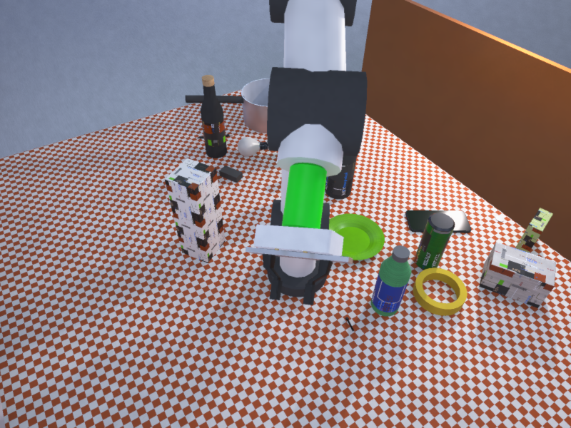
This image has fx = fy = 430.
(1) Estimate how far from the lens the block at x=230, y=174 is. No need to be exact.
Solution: 114 centimetres
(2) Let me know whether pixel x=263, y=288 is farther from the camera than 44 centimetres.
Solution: yes
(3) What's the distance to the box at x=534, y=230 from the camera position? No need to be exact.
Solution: 93 centimetres
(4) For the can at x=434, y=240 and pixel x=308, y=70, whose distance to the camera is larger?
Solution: the can at x=434, y=240
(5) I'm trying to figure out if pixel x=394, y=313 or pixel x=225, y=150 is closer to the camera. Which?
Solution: pixel x=394, y=313
